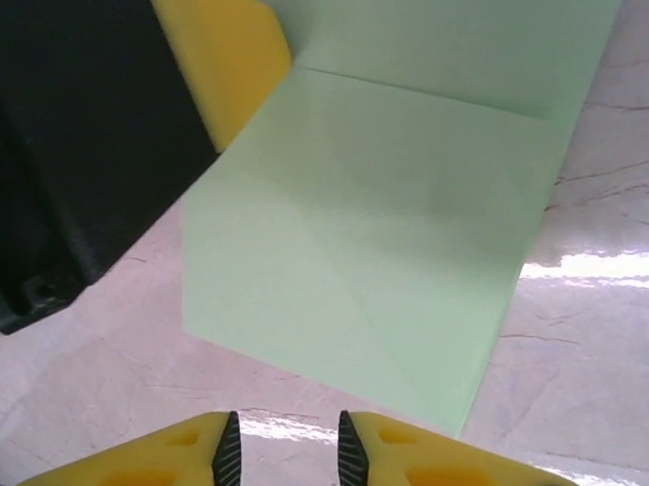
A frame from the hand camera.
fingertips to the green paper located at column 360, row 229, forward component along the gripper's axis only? About 2.2 inches, forward only.
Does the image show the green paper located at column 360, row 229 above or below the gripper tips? The green paper located at column 360, row 229 appears above the gripper tips in the image.
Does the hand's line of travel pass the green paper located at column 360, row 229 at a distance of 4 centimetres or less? yes
